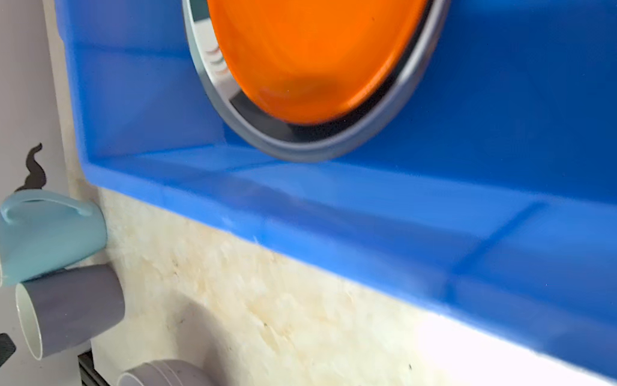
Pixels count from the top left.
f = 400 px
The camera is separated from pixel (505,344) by 18.9 cm.
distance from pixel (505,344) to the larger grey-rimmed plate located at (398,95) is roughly 12.7 cm
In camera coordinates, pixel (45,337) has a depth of 50.4 cm.
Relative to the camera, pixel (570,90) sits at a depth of 14.7 cm.
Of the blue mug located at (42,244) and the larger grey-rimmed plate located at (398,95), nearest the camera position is the larger grey-rimmed plate.
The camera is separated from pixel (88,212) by 54.4 cm.
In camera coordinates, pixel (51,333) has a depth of 50.9 cm.
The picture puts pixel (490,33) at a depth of 16.8 cm.
